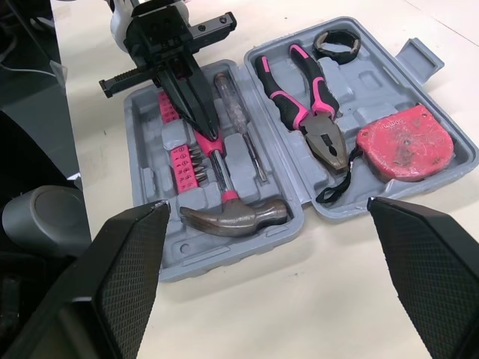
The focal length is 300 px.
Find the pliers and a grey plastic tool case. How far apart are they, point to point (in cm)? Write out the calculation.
Pliers: pixel (323, 134), depth: about 23.0 cm
Grey plastic tool case: pixel (378, 85), depth: about 25.2 cm
Offset in the image plane: about 7.0 cm
Depth offset = 25.2 - 23.0 = 2.2 cm
Straight-line distance = sqrt(offset in the image plane^2 + depth offset^2) = sqrt(7.0^2 + 2.2^2) = 7.3 cm
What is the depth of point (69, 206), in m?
0.36
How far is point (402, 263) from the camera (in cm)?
8.1
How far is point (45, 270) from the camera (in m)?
0.30
